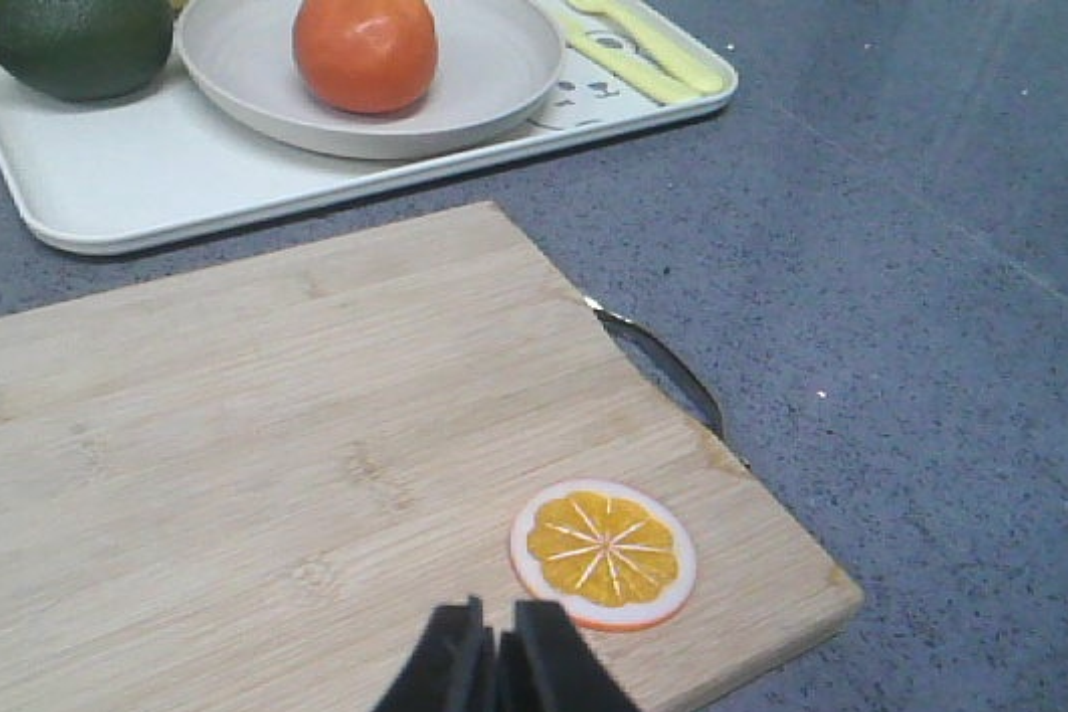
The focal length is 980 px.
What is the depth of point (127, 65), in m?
0.473
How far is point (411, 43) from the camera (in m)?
0.472
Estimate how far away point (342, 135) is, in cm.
45.1
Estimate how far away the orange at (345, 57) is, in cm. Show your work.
Physical size ≈ 6.9 cm
Edges: (294, 57), (437, 57)
Size in the image = 437 − 294 = 143 px
Distance from the camera = focal length × physical size ÷ size in the image = 980 × 6.9 ÷ 143 = 47.3 cm
